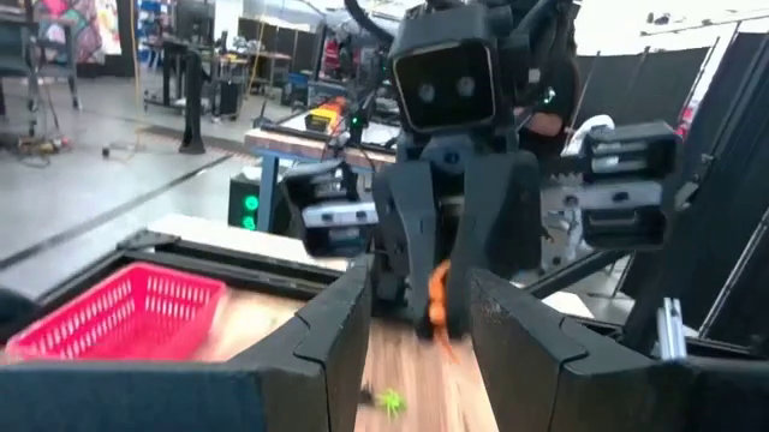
lateral/vertical alignment correction for the green spider
(1) 1 cm to the left, 26 cm up
(2) 1 cm to the left, 26 cm down
2
What advance is still needed to bring the fingertips level with the green spider?
(1) 11 cm
(2) 22 cm
2
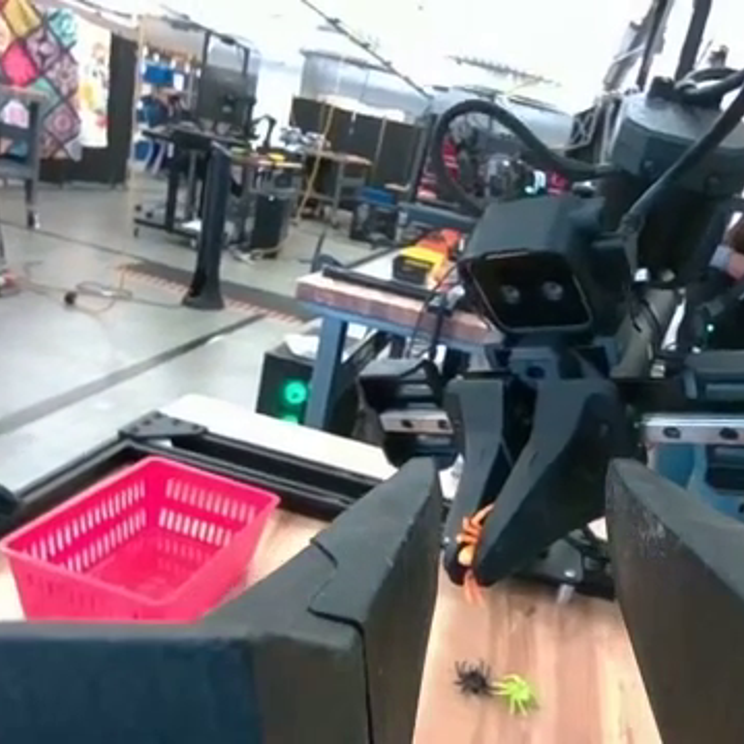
lateral/vertical alignment correction for the black spider seen at [472, 672]
(1) 1 cm to the left, 29 cm down
(2) 1 cm to the left, 29 cm up
1
What advance is still needed to bring the fingertips level with the black spider seen at [472, 672]?
(1) 90 cm
(2) 49 cm
(3) 27 cm
(4) 164 cm
3
